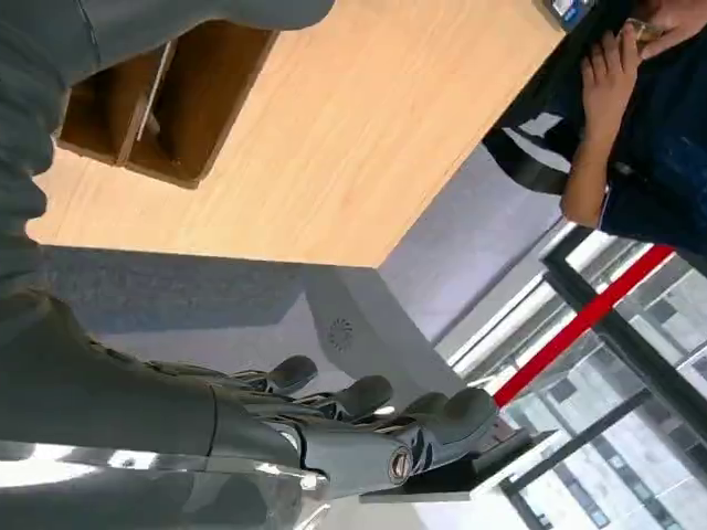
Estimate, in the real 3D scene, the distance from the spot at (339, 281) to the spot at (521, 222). Around 1788 mm
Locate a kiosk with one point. I don't see any kiosk in this image.
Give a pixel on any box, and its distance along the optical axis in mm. (170, 112), 225 mm
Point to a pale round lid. There isn't a pale round lid in this view.
